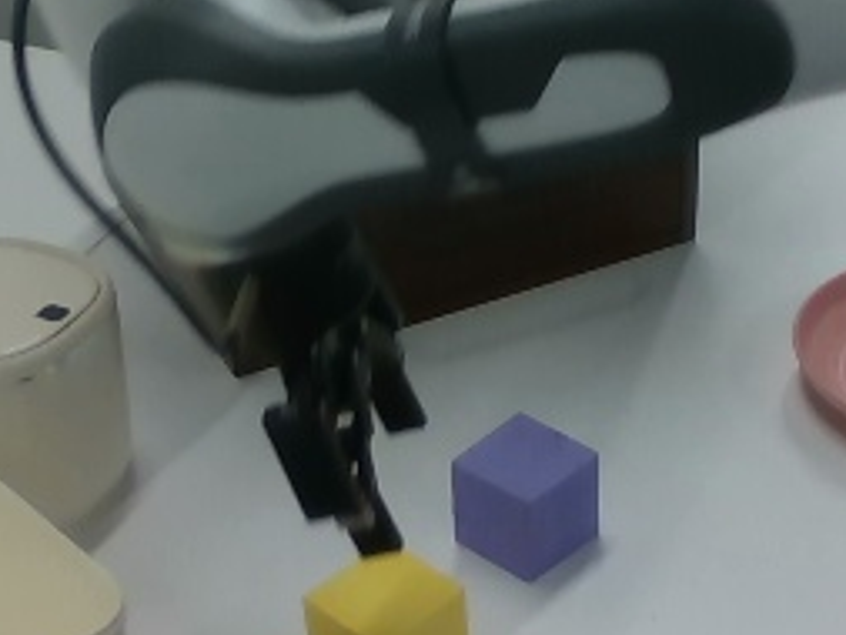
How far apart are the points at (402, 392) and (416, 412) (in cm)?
1.4
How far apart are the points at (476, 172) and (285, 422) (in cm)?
23.0
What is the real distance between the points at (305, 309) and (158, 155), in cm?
19.2
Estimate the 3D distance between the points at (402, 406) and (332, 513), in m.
0.122
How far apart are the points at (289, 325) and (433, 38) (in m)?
0.256
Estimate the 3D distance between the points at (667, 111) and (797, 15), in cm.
5.0
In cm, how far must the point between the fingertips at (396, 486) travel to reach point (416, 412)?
4.5
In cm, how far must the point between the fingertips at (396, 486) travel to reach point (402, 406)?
4.6
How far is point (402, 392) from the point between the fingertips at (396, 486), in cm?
4.9
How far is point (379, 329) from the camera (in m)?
0.959
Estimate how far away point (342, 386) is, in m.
0.914
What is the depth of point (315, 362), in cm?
89.9
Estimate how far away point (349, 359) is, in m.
0.917
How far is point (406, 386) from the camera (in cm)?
100.0
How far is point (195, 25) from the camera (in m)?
0.700
